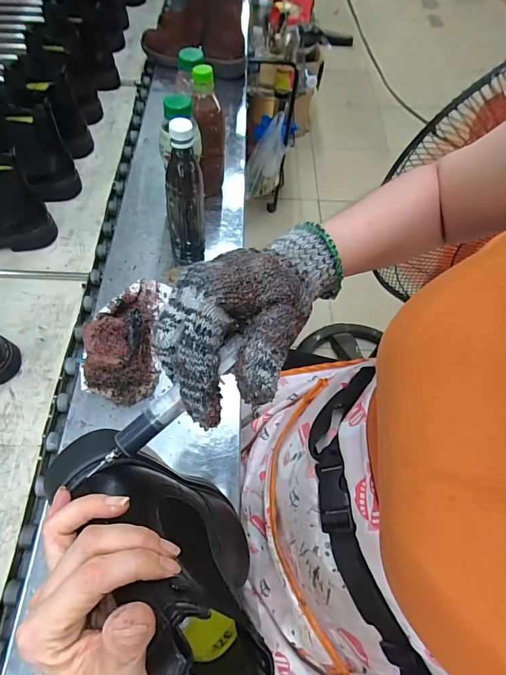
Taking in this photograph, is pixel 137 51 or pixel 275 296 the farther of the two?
pixel 137 51

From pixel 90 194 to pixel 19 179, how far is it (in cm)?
16.5

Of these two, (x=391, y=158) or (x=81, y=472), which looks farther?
(x=391, y=158)

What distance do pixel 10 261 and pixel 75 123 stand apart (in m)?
0.328

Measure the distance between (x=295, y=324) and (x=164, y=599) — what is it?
0.165m

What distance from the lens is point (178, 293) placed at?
0.254m

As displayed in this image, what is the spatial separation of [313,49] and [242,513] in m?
2.154

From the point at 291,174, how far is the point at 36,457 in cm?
164.1

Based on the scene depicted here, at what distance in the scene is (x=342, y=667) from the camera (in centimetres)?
33.0

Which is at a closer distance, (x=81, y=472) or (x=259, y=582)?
(x=81, y=472)

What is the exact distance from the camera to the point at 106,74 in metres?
0.908

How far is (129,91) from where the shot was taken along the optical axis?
0.939 metres

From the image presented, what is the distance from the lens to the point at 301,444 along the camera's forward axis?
0.392 m

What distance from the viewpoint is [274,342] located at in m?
0.230

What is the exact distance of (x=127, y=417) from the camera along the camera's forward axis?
1.632 feet

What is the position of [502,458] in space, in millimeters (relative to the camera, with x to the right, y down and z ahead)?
(111, 55, 185)

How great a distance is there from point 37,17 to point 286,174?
105.5 cm

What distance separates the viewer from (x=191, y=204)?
0.548m

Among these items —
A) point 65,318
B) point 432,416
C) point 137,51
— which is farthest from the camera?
point 137,51

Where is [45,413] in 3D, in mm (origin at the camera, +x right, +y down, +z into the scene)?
(-295, 108, 516)

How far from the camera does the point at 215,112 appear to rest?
0.606 meters

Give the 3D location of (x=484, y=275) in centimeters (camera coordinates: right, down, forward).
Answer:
(12.8, -3.4, 23.0)

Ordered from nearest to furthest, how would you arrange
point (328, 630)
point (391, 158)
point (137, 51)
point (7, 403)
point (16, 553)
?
point (328, 630), point (16, 553), point (7, 403), point (137, 51), point (391, 158)
